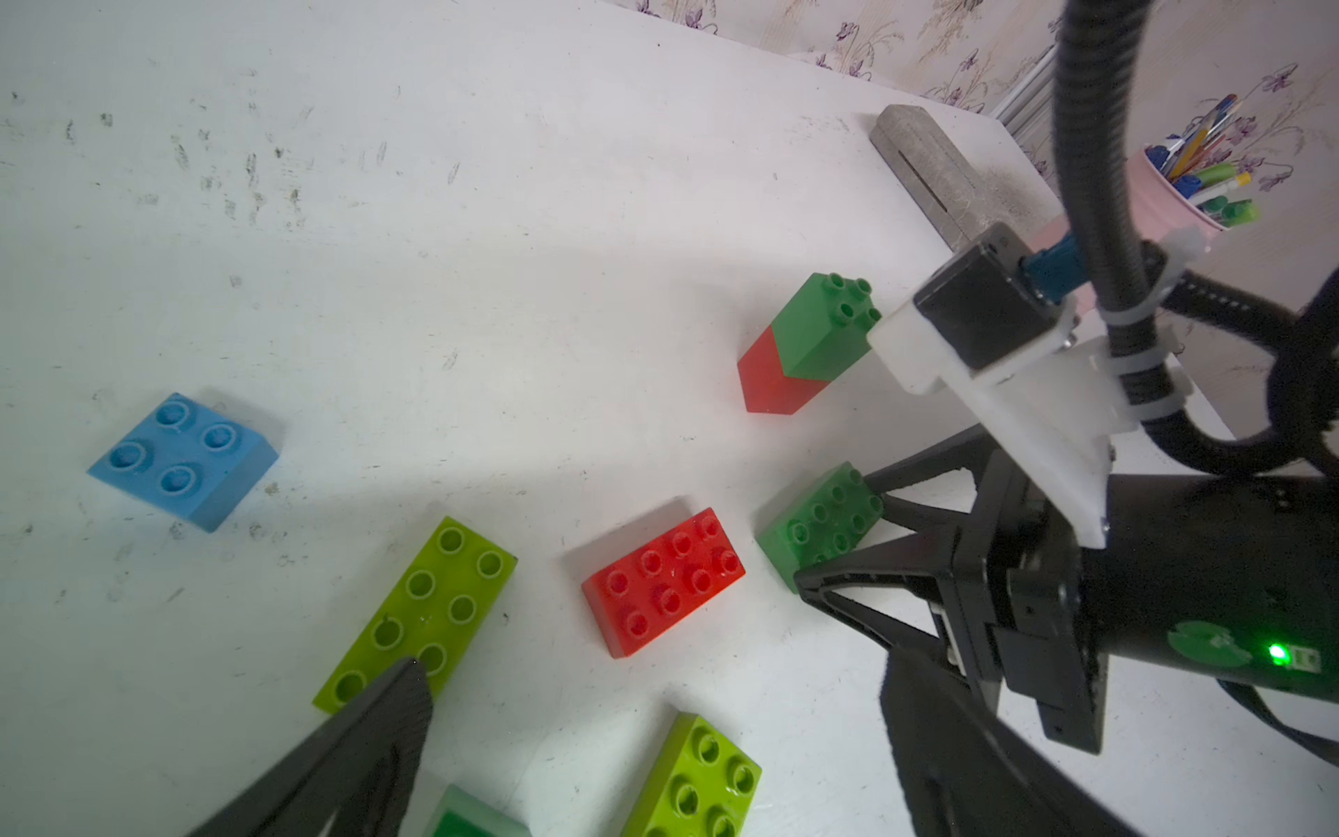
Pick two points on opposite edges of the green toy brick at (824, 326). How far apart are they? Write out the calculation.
True size ~ 4.3 cm
Edge pixels: (791, 298), (860, 357)
Apparent size = sqrt((860 - 791)**2 + (357 - 298)**2) = 91 px
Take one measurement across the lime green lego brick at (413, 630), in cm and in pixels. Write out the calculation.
True size ~ 3.1 cm
Edge pixels: (380, 606), (458, 662)
Apparent size = sqrt((458 - 380)**2 + (662 - 606)**2) = 96 px
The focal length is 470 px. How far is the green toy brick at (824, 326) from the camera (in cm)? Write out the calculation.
Distance = focal length * true size / apparent size = 470 * 4.3 / 91 = 22.2 cm
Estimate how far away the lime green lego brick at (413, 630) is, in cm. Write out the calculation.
Distance = focal length * true size / apparent size = 470 * 3.1 / 96 = 15.2 cm
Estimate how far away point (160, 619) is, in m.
0.150
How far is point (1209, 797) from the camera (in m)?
0.272
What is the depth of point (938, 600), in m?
0.165
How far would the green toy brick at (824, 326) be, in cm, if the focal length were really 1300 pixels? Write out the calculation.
Distance = focal length * true size / apparent size = 1300 * 4.3 / 91 = 61.4 cm
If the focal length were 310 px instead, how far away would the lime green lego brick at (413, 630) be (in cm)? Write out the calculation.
Distance = focal length * true size / apparent size = 310 * 3.1 / 96 = 10.0 cm
